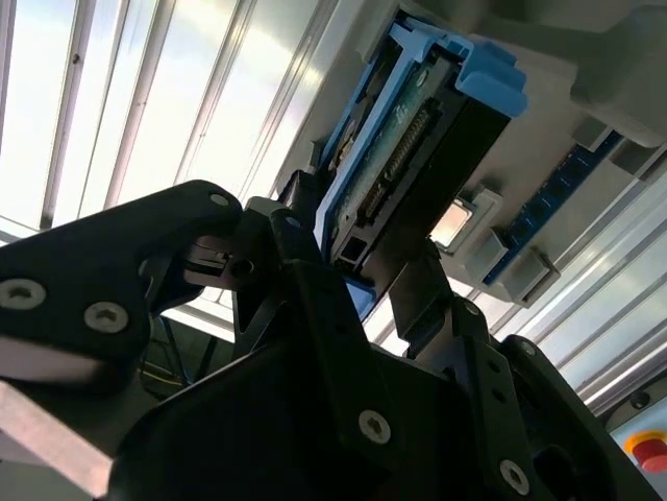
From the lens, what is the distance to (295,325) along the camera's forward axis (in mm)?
84

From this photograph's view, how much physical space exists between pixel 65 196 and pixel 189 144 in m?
0.106

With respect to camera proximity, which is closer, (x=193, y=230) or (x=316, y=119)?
(x=193, y=230)

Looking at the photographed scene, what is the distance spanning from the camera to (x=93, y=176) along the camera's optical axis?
0.288 m

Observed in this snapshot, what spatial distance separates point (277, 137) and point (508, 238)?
170mm

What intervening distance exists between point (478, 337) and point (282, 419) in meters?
0.062

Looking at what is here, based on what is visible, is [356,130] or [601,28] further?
[356,130]

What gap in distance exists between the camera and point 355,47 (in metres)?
0.237

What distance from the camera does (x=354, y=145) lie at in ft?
0.507

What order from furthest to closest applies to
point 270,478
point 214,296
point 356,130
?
point 214,296 > point 356,130 > point 270,478

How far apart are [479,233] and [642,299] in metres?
0.165

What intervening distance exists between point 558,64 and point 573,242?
0.663 feet

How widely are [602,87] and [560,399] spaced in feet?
0.280

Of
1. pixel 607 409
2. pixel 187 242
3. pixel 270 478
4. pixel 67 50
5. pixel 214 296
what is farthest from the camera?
pixel 607 409

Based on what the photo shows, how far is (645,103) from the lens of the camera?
11.3 cm

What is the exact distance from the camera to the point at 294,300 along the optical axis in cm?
8.6

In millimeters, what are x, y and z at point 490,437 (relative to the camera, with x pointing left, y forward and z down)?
(-28, 73, 34)

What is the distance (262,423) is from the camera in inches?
2.56

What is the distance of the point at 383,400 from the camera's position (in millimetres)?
70

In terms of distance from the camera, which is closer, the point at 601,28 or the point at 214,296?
the point at 601,28

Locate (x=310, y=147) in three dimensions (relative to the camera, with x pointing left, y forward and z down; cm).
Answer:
(1.4, 26.7, -6.5)

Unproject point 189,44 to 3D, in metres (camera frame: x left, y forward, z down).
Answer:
(0.084, 0.241, -0.120)

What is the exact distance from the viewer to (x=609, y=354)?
1.203ft
